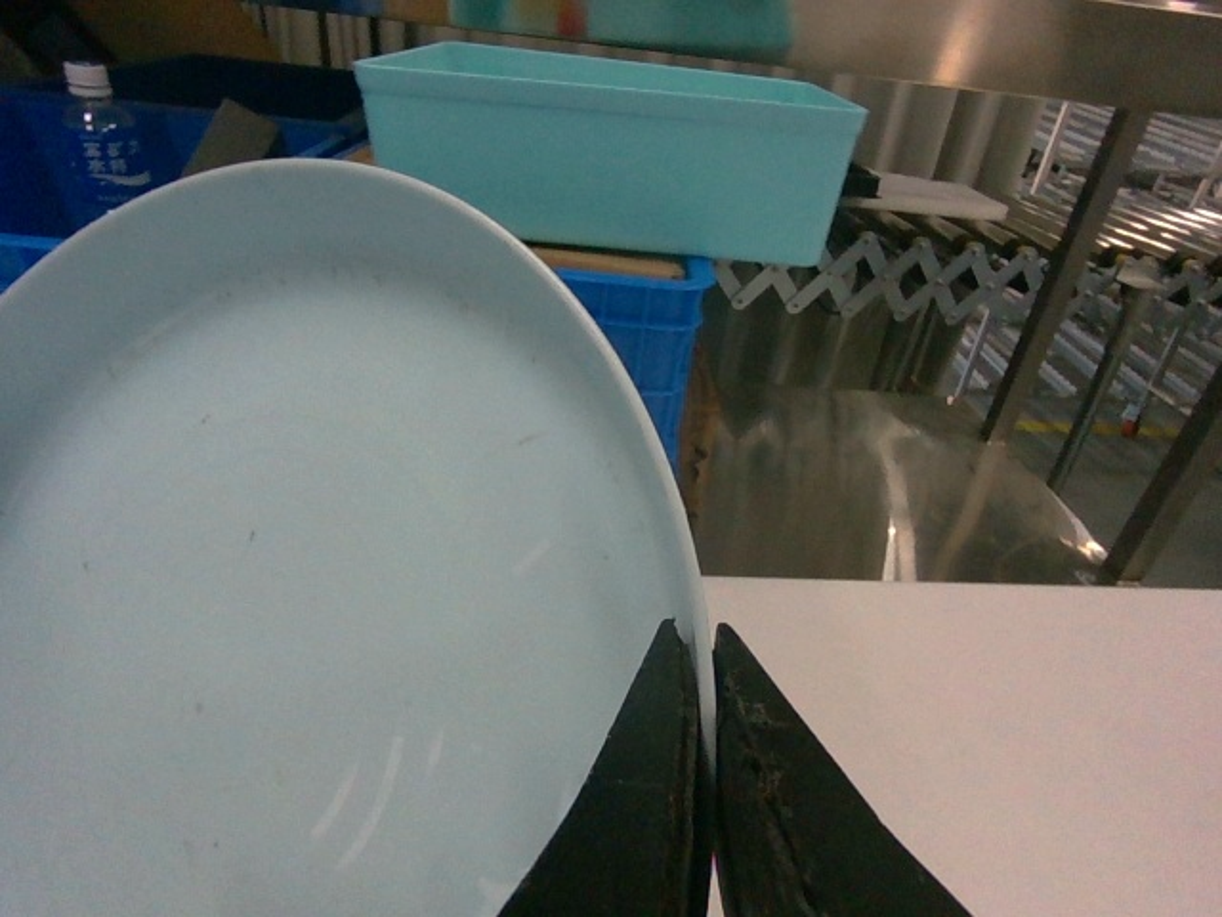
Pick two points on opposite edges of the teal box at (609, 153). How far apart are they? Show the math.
Real size ≈ 32.2 cm
Edge pixels: (368, 127), (843, 180)
Size in pixels = √((843 − 368)² + (180 − 127)²) = 478 px
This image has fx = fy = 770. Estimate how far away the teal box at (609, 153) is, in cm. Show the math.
Depth = focal length × real size ÷ size in pixels = 770 × 32.2 ÷ 478 = 51.9 cm
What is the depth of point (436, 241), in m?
0.121
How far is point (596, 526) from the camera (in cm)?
11.4
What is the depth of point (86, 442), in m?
0.148
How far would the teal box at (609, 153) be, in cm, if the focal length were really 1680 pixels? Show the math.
Depth = focal length × real size ÷ size in pixels = 1680 × 32.2 ÷ 478 = 113.2 cm
